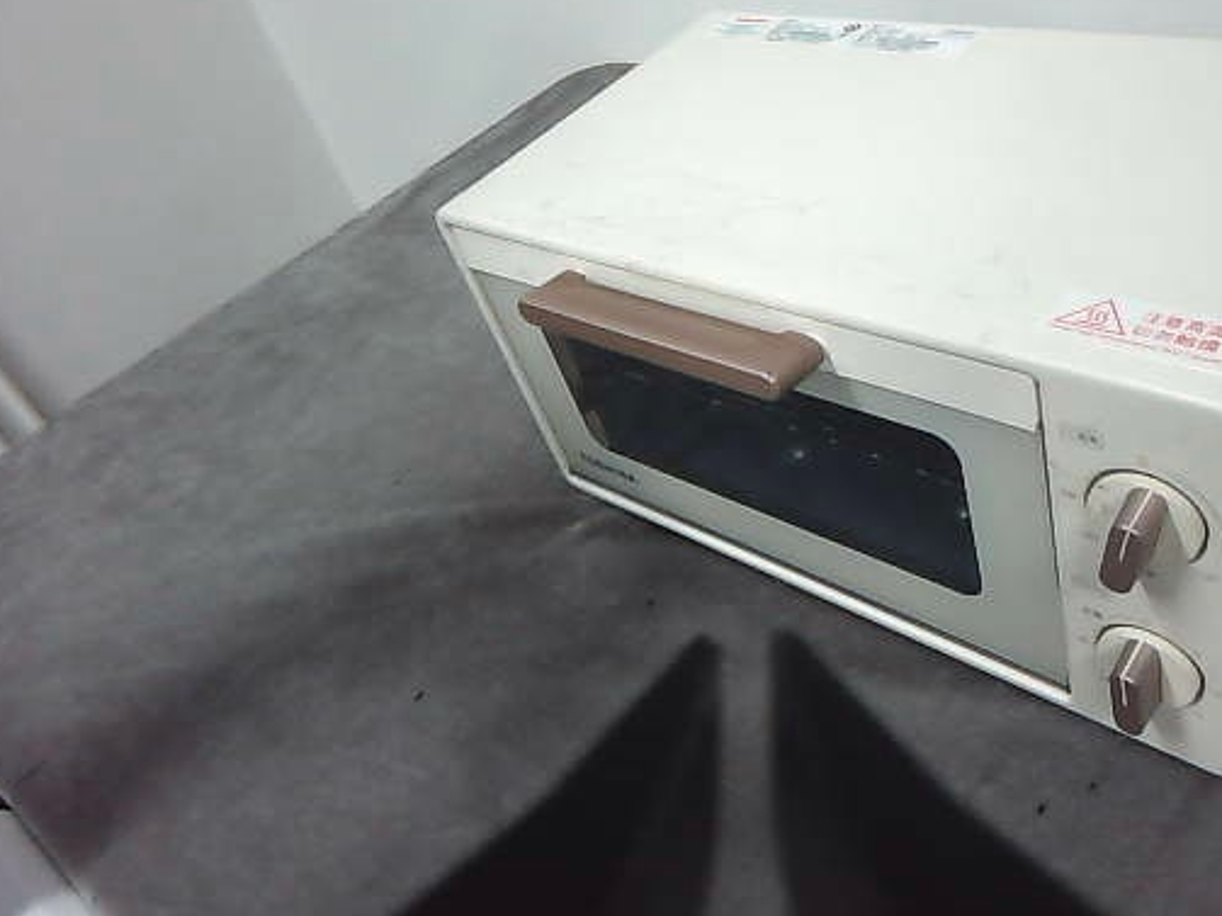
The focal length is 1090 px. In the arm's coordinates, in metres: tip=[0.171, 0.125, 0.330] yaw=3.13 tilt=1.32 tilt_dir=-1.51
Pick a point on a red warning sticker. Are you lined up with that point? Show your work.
Red warning sticker: at (1143, 331)
Spot straight below the gripper: below the picture
Error right in the picture: about 0.094 m
Error up in the picture: about 0.189 m
Picture right, in the arm's axes = (cos(yaw), sin(yaw)) = (cos(3.13), sin(3.13)) = (-1.000, 0.012)
Picture up, in the arm's axes = (-sin(yaw), cos(yaw)) = (-0.012, -1.000)
Move = error right * picture right + error up * picture up = 0.094 * (-1.000, 0.012) + 0.189 * (-0.012, -1.000) = (-0.096, -0.188) m
Goal = tip + move = (0.171, 0.125) + (-0.096, -0.188) = (0.075, -0.063) m
Length of the move = sqrt((-0.096)^2 + (-0.188)^2) = 0.211 m
Lined up (within 0.02 m)? 0.211 >= 0.02, so no
